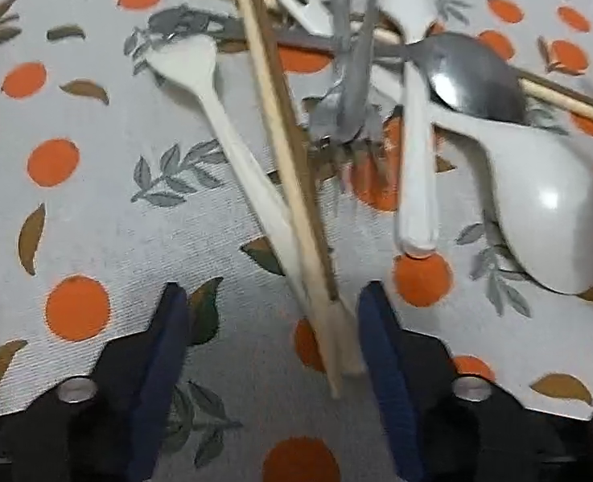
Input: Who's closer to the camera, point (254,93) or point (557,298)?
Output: point (557,298)
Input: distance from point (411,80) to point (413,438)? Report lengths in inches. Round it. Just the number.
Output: 5
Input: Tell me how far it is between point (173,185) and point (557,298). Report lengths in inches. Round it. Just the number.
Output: 5
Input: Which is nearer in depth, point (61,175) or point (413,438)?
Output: point (413,438)
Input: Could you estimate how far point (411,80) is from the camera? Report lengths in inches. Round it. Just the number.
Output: 7
